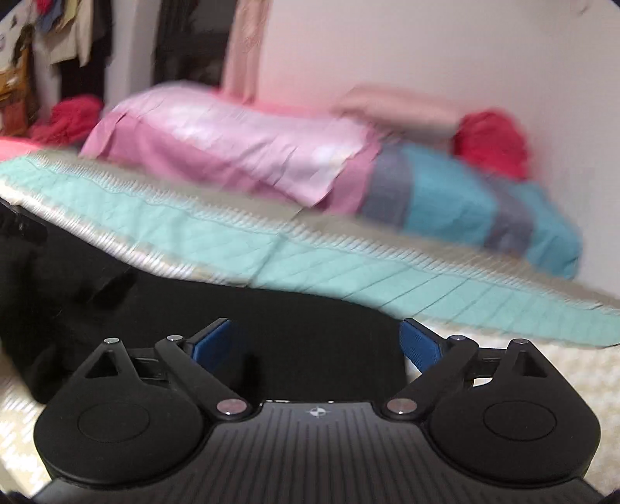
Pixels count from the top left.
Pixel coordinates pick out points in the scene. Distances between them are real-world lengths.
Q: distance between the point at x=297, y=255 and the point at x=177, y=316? Estimated: 14 centimetres.
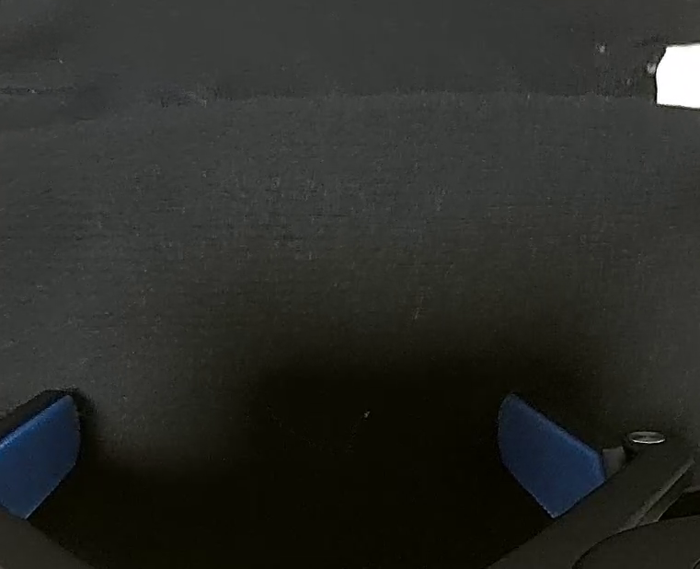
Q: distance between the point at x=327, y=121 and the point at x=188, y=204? Estimated: 4 centimetres.
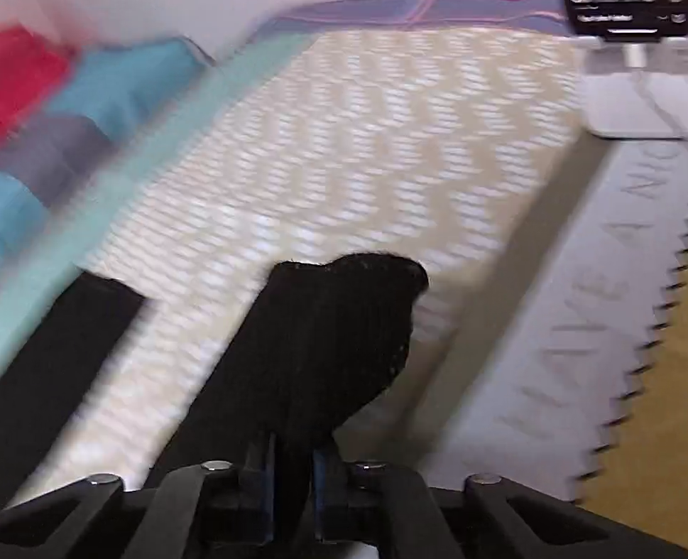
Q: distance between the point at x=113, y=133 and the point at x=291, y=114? Estimated: 62 centimetres.
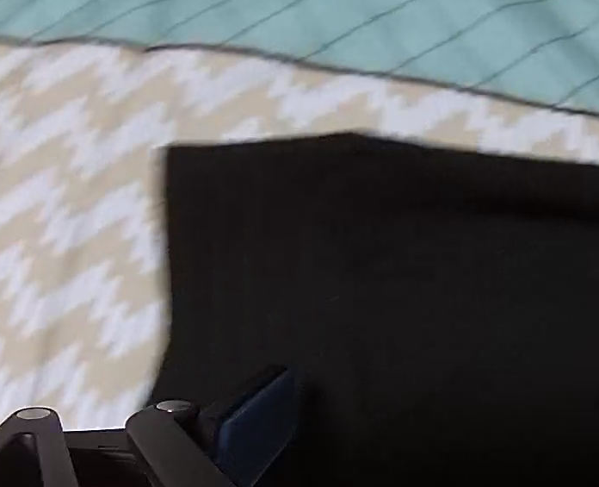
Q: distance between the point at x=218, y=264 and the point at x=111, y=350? Estimated: 5 centimetres.
